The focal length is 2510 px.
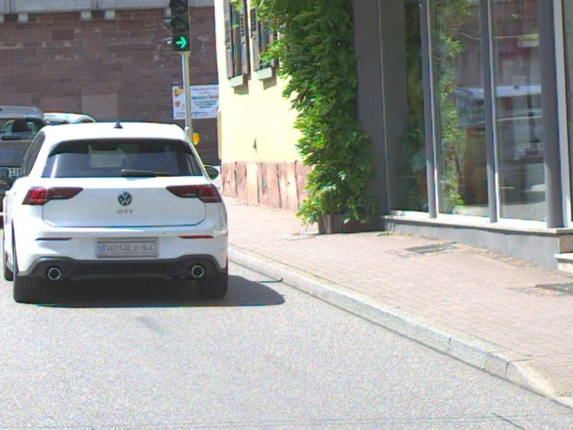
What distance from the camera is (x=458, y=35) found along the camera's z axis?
24.3m

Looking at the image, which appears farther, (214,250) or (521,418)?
(214,250)

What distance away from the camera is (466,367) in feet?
49.3

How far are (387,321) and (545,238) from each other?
3049 mm

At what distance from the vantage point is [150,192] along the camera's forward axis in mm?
19643

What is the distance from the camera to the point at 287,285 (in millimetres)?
22028

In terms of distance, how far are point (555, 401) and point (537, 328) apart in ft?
9.14

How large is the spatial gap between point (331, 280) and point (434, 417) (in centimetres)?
842

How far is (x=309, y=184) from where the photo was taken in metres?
32.9

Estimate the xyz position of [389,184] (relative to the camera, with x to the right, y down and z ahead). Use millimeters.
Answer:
(1080, -318, 26479)

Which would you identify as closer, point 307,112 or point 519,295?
point 519,295

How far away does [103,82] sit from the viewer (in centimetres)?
6411

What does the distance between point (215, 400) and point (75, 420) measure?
1.10m

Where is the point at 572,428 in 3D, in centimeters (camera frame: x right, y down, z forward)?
(140, 104, 1237)

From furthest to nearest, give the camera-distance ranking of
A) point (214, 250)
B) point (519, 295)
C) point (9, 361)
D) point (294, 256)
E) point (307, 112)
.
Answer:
1. point (307, 112)
2. point (294, 256)
3. point (214, 250)
4. point (519, 295)
5. point (9, 361)

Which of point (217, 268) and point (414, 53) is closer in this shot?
point (217, 268)

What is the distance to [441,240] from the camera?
2398 centimetres

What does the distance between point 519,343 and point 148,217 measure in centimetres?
503

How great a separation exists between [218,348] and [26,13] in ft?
157

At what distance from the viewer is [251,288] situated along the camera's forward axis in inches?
796

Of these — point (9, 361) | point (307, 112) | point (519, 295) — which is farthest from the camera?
point (307, 112)

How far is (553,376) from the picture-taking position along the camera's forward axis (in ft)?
45.6

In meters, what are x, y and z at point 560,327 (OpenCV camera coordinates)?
(1.75, 0.71, 16.10)
